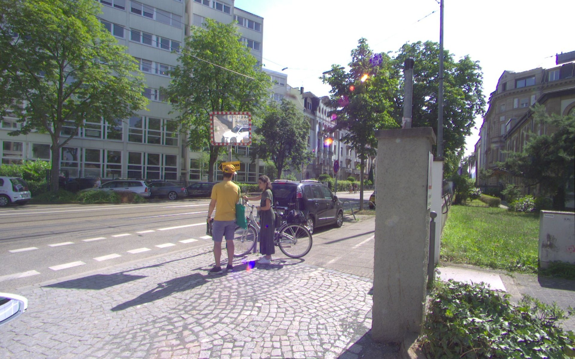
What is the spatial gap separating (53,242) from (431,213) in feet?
26.6

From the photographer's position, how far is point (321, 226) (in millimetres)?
9744

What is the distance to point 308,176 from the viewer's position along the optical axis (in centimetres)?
6085

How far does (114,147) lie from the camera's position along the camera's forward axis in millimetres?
29787

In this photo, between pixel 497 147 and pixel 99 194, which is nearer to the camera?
pixel 99 194

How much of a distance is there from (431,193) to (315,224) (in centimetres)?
678

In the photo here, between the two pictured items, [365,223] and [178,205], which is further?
[178,205]

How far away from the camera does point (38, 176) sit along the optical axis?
828 inches

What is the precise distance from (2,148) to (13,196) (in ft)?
63.5

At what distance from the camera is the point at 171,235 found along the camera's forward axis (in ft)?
27.6

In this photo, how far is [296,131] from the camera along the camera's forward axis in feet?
119

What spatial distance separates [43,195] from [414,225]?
21.5m

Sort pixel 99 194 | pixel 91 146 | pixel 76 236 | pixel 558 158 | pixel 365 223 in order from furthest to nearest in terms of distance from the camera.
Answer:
pixel 91 146 → pixel 99 194 → pixel 558 158 → pixel 365 223 → pixel 76 236

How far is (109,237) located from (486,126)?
77.1 m

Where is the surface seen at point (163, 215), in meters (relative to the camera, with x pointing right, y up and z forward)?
(-5.35, -1.25, 12.63)

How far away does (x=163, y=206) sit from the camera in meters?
16.4

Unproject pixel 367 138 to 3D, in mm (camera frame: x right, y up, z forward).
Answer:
(4539, 2568, 16681)

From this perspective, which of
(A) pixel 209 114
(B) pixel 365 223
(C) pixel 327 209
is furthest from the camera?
(B) pixel 365 223

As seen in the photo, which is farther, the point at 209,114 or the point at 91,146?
the point at 91,146

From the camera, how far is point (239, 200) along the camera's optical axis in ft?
16.5

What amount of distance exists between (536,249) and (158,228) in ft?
32.7

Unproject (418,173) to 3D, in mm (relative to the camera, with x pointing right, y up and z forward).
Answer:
(1182, 104, 2659)

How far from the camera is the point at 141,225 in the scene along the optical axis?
31.8 feet
